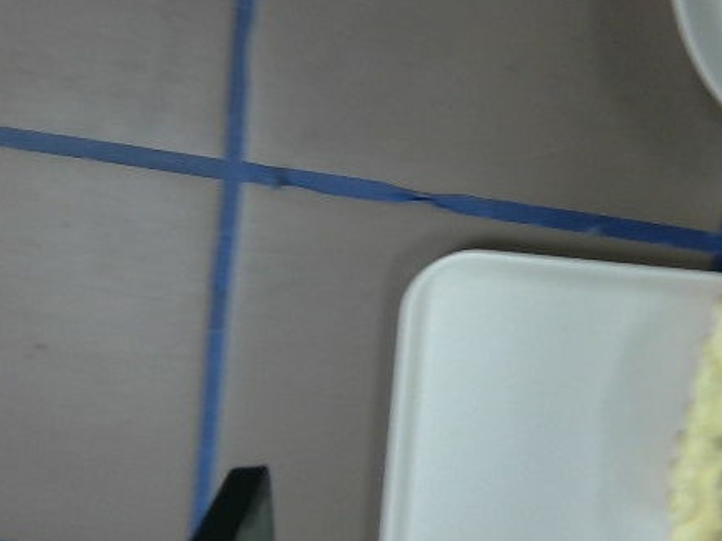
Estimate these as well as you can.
how far is the hand from the plate at column 546, row 369 at the finger tips
Use centimeters. Answer in JSON. Answer: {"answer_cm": 22.3}
